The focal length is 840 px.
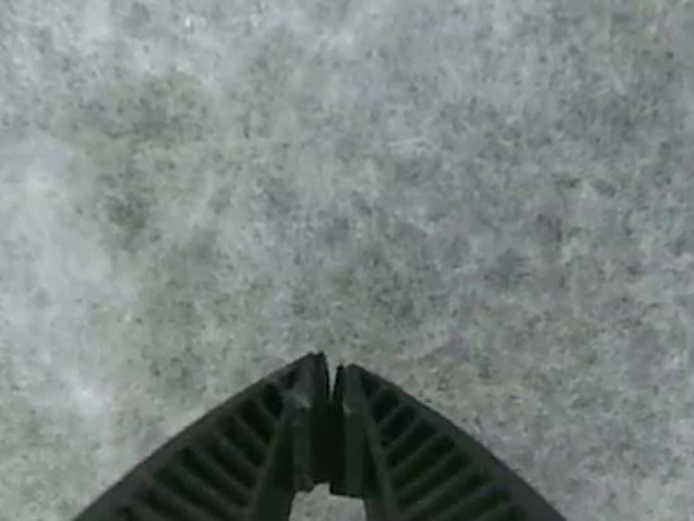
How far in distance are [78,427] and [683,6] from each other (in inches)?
4.53

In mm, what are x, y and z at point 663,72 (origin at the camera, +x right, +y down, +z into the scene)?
(50, -30, 132)

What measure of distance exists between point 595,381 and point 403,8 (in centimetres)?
6.8

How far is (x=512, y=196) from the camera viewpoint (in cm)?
13.2

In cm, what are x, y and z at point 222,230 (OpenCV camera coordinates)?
(-1.9, -0.5, 12.9)

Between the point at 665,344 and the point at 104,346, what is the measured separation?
0.09 metres

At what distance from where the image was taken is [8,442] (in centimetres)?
13.0

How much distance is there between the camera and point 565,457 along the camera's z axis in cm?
14.0

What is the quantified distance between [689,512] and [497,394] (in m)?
0.04

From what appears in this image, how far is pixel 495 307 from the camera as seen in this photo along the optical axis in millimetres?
135

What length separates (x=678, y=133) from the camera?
13.4 centimetres

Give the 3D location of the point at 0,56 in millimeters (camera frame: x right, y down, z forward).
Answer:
(-50, -30, 122)

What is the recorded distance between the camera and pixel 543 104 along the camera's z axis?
0.13 metres

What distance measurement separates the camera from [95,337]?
0.13m

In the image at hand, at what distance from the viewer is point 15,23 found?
12.2cm

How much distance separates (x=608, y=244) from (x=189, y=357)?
0.07 m

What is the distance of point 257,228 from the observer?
0.13 metres
